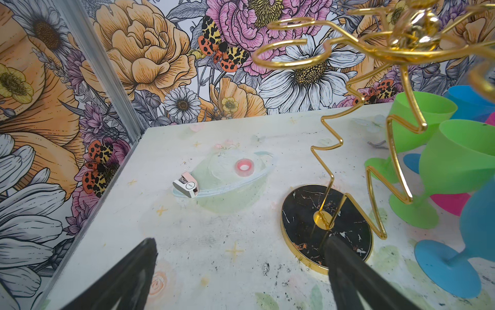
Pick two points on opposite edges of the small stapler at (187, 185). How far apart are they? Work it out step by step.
True size: about 5.7 cm
Edge pixels: (180, 178), (197, 195)
Size in pixels = sqrt((197 - 180)^2 + (195 - 178)^2) = 24 px
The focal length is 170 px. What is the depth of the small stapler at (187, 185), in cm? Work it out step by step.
Depth = focal length * true size / size in pixels = 170 * 5.7 / 24 = 40.4 cm
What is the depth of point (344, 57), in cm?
55.3
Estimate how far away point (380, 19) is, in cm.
47.6
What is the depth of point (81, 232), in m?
0.417
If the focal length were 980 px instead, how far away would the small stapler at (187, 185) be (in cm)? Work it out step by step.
Depth = focal length * true size / size in pixels = 980 * 5.7 / 24 = 232.8 cm
